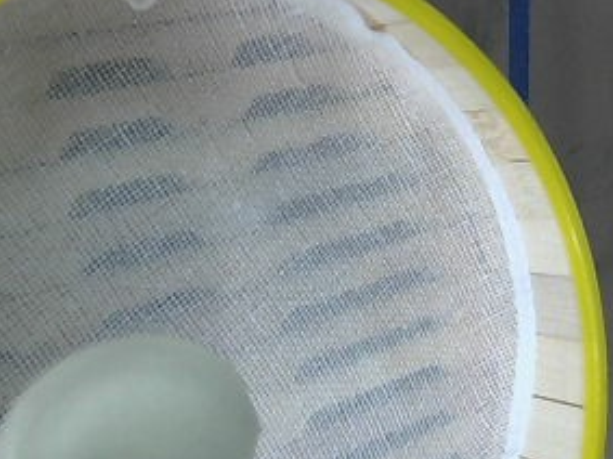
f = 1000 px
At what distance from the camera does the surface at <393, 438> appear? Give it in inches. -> 11.1
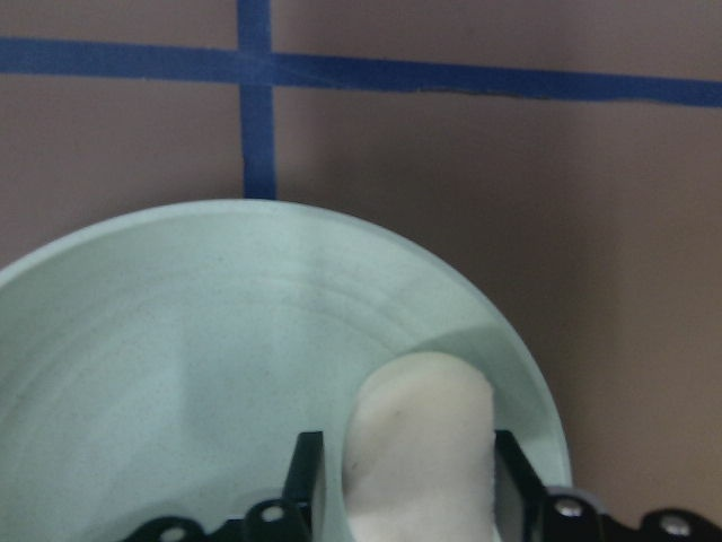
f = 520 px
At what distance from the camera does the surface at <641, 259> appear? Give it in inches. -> 7.6
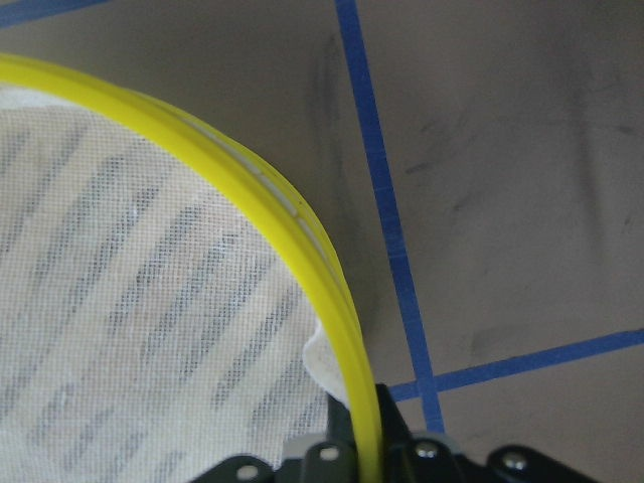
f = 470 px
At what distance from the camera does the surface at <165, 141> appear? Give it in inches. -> 4.3
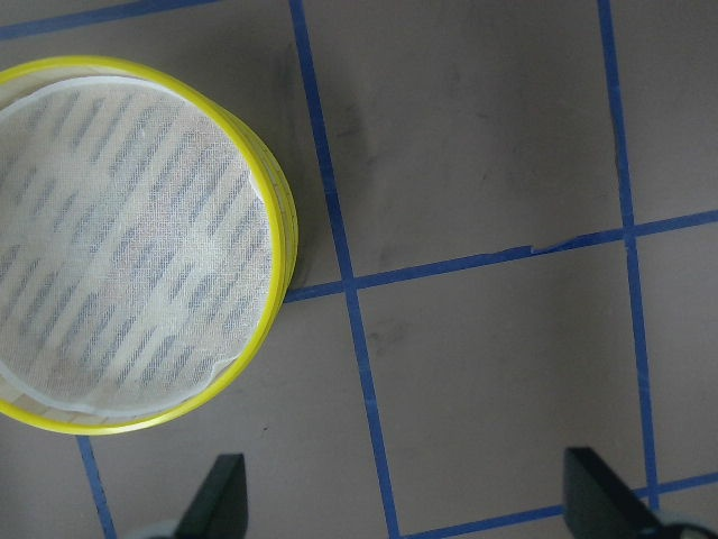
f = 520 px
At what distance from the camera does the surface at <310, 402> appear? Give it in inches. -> 17.3
